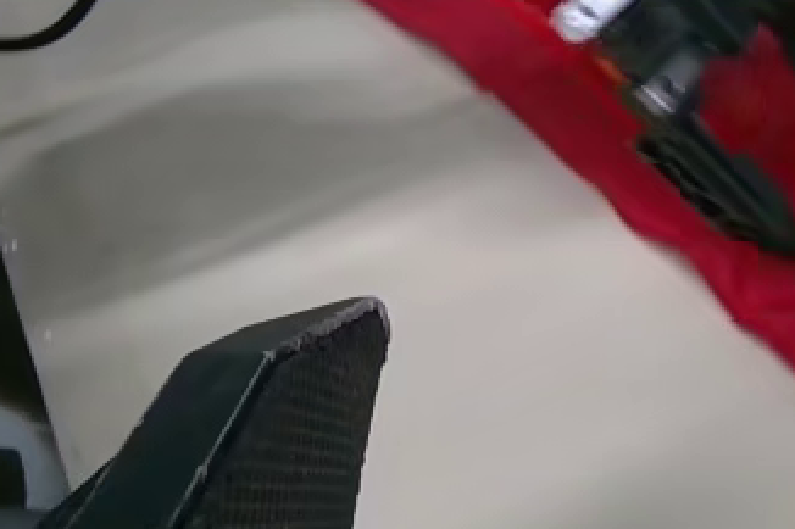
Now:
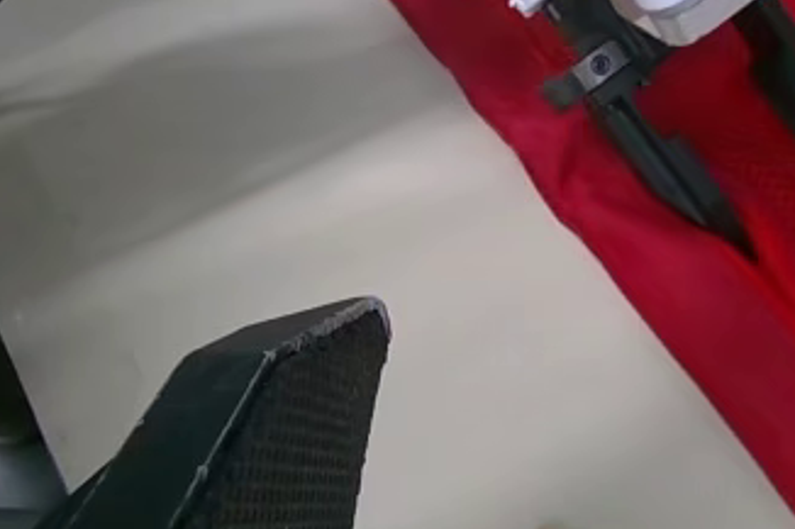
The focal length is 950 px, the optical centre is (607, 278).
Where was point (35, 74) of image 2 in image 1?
[88, 99]
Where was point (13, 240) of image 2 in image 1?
[52, 258]
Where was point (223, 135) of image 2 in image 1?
[257, 169]
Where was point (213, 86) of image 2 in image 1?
[252, 121]
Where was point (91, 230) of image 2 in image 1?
[125, 254]
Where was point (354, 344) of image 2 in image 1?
on the gripper
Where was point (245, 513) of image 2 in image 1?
on the gripper
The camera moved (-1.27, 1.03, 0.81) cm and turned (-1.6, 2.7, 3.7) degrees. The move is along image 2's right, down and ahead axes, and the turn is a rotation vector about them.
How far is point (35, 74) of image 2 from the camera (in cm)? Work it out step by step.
Match in image 1: (88, 99)
Lens distortion: too large to triangulate
Depth by eye ≈ 36.2 cm
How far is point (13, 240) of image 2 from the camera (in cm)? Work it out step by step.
Match in image 1: (52, 258)
Lens distortion: too large to triangulate
Depth by eye ≈ 31.5 cm
